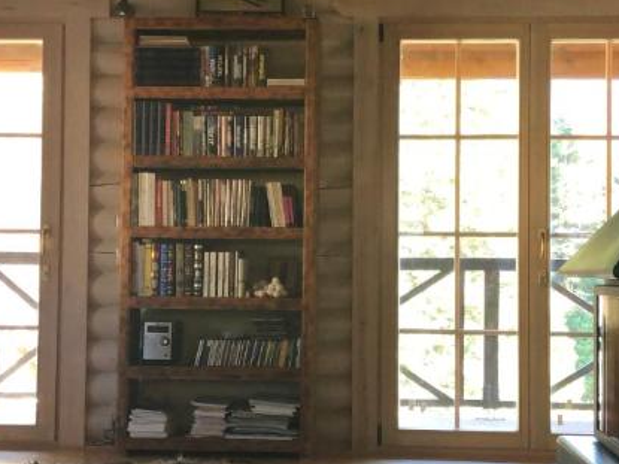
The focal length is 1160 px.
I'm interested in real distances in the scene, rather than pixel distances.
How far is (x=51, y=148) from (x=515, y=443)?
287 centimetres

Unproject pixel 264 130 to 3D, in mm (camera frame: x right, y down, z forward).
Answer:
(-226, -514, 5868)

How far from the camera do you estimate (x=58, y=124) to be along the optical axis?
20.1 ft

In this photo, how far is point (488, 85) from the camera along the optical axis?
6.06 m

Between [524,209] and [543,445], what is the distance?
121 cm

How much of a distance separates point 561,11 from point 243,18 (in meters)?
1.65

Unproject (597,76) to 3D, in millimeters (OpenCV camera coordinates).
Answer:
(1501, -808, 6027)

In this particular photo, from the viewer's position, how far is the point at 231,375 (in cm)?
572

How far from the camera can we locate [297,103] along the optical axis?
598 cm

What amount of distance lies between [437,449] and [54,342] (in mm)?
2072

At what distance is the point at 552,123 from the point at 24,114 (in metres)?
2.79

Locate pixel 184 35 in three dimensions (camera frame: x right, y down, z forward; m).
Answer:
(-0.65, -1.02, 6.01)

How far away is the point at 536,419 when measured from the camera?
5.92 metres

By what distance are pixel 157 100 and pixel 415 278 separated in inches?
63.8

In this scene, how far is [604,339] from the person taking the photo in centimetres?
367

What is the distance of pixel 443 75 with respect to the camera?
6087mm

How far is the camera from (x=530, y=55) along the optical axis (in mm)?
6007

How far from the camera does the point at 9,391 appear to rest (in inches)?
241
